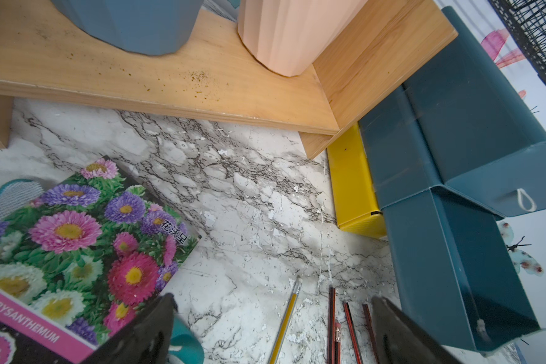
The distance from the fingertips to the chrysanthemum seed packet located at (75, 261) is 15 centimetres.
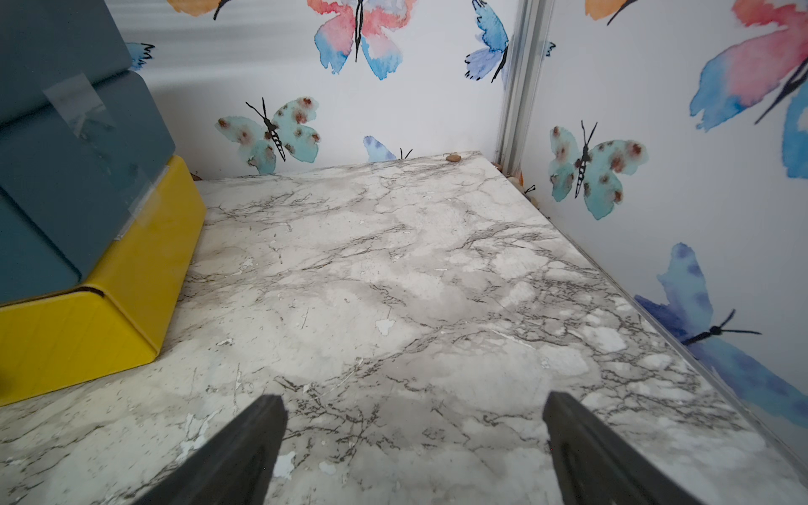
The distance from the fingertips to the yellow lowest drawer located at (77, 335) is 22 centimetres.
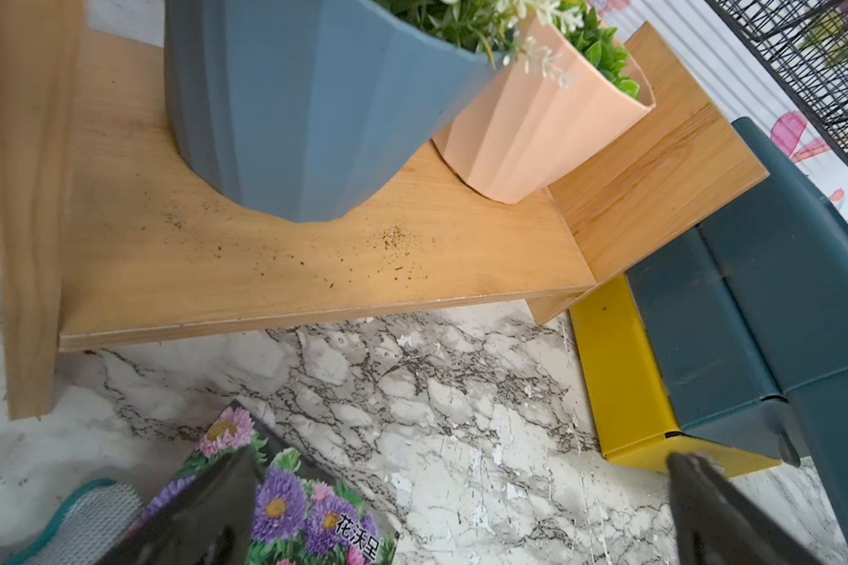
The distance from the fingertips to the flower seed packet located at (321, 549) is 15 centimetres.
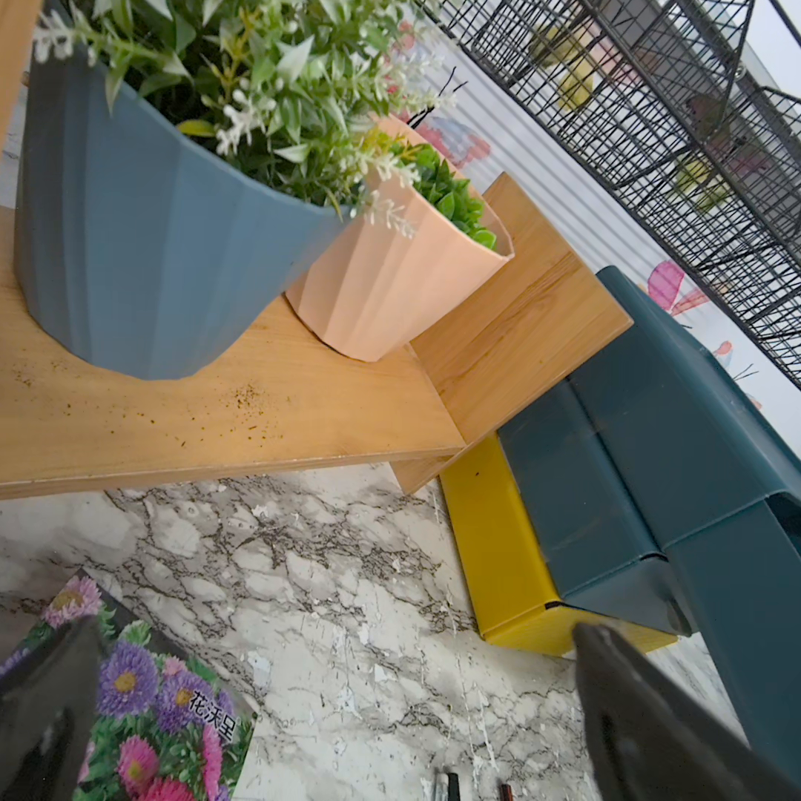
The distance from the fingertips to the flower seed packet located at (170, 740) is 17 centimetres.
